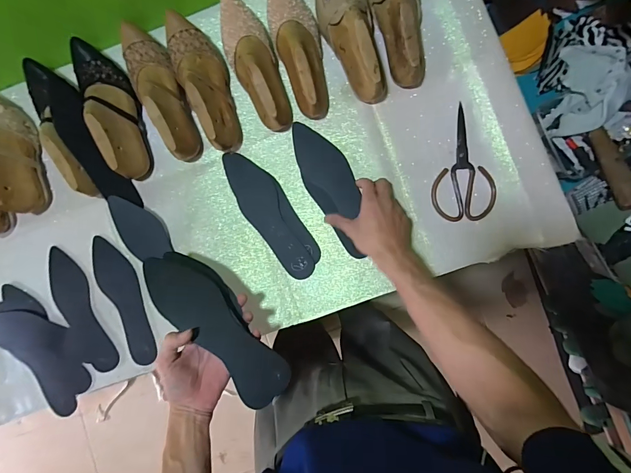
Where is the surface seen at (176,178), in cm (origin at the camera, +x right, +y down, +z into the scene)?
(-26.8, -11.2, 66.1)

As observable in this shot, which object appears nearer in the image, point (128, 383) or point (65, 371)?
point (65, 371)

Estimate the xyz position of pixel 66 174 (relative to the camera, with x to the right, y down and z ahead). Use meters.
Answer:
(-0.420, -0.107, 0.582)

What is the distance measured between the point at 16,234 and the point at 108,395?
113.3 cm

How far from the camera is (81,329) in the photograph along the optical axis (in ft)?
2.240

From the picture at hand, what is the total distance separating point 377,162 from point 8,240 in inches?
29.55

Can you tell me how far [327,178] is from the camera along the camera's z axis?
633mm

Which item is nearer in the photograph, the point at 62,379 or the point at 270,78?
the point at 270,78

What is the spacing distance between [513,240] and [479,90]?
27.4cm

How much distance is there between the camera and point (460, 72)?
1.988 ft

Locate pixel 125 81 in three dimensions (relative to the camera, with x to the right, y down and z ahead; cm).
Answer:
(-35.4, -29.0, 63.3)

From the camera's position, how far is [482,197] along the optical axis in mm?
607

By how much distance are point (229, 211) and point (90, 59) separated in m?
0.365

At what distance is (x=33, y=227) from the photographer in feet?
2.310

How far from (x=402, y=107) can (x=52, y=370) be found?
0.839 metres

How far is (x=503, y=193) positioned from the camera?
605mm

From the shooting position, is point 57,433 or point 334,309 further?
point 57,433

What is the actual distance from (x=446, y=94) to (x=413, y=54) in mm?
120

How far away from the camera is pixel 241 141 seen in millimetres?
650

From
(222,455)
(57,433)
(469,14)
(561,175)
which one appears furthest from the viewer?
(57,433)

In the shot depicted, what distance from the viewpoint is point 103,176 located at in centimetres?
62.5

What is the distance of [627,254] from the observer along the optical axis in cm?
65.6

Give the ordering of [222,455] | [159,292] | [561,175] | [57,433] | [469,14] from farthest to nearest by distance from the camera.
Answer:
[57,433]
[222,455]
[561,175]
[469,14]
[159,292]
